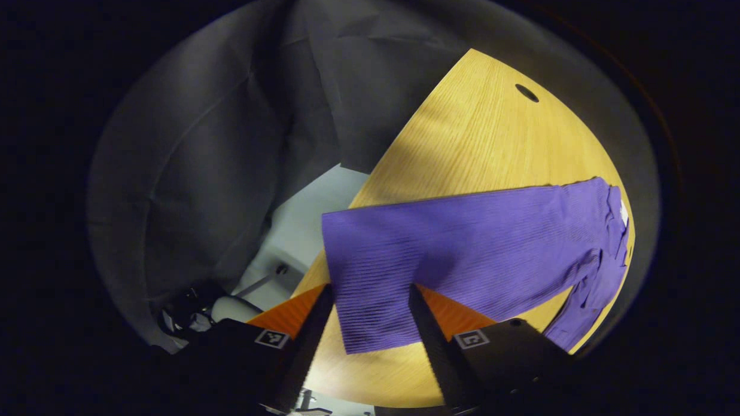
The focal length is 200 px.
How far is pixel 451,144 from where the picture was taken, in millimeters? 154 millimeters
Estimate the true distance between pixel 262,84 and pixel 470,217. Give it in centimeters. 59.7 centimeters
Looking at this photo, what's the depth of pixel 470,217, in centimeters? 14.1 centimeters
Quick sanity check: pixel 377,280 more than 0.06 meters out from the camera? yes
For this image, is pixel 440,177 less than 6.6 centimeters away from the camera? no
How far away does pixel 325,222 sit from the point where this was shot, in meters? 0.144 meters
